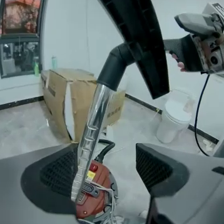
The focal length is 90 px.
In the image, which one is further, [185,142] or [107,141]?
[185,142]

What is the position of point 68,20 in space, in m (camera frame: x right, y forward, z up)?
(-0.719, 1.028, 1.492)

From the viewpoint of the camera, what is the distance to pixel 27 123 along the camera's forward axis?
3.191 ft

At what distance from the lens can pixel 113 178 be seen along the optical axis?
0.455 meters

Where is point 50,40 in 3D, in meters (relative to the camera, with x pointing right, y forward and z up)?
(-0.964, 1.058, 1.089)

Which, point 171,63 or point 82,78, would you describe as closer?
point 82,78

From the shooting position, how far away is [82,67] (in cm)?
170.9

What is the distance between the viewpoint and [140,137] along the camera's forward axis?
46.94 inches

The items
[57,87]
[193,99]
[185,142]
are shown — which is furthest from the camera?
[185,142]

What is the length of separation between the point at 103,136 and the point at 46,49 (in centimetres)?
155.2

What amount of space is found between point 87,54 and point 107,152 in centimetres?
176.9

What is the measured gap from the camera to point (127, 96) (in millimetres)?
2149

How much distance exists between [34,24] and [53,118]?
157.3 cm

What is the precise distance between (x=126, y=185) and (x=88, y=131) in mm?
821

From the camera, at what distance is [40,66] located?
50.25 inches

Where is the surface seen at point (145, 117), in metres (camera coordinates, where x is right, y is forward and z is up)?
(0.578, 1.601, -0.099)

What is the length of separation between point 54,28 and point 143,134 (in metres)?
2.081

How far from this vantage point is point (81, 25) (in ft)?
3.995

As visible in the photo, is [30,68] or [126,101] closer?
[30,68]

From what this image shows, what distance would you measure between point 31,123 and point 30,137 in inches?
10.04

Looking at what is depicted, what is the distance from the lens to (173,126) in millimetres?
899

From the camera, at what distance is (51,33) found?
1003 millimetres

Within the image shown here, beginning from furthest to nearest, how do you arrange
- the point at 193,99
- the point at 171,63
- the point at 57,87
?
the point at 171,63, the point at 193,99, the point at 57,87
